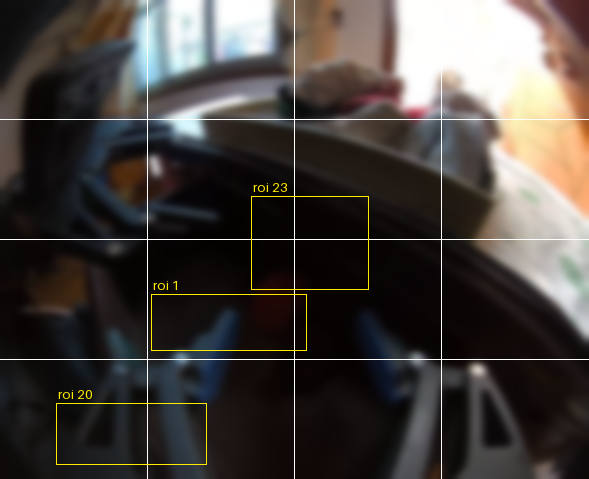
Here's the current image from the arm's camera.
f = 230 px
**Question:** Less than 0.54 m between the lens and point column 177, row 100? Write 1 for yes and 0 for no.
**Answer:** 0

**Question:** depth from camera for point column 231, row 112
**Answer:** approx. 0.249 m

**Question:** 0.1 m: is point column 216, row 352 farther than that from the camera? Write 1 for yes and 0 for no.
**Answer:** 0

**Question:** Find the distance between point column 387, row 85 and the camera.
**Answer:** approx. 0.213 m

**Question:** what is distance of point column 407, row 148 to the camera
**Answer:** approx. 0.148 m

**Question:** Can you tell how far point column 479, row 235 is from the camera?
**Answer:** approx. 0.095 m

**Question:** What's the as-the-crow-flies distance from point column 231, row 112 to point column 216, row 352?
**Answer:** approx. 0.287 m

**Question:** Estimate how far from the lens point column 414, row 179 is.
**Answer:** approx. 0.100 m

